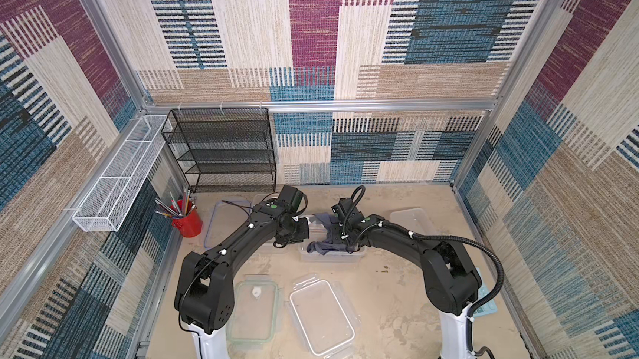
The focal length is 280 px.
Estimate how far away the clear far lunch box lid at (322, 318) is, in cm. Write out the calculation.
Real size ~ 22.3 cm
Edge pixels: (288, 304), (355, 332)
Size in pixels = sqrt((355 - 288)**2 + (332 - 304)**2) = 73 px
Depth = focal length * real size / size in pixels = 280 * 22.3 / 73 = 85.5 cm
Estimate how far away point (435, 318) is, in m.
0.870
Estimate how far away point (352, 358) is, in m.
0.800
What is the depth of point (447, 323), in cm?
59.5
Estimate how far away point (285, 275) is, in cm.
95.4
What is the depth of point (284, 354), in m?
0.807
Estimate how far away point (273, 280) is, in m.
0.955
